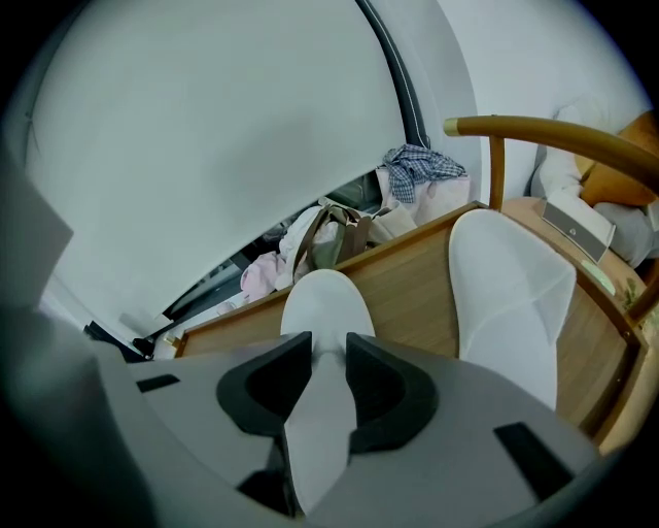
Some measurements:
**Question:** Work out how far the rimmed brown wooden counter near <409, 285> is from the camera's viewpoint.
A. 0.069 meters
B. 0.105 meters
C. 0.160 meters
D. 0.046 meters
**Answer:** C.

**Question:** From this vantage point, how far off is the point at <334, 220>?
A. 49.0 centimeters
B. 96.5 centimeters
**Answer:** A.

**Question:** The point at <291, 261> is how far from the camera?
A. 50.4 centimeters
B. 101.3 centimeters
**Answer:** A.

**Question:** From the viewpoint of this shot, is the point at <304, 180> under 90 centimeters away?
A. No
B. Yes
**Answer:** B.

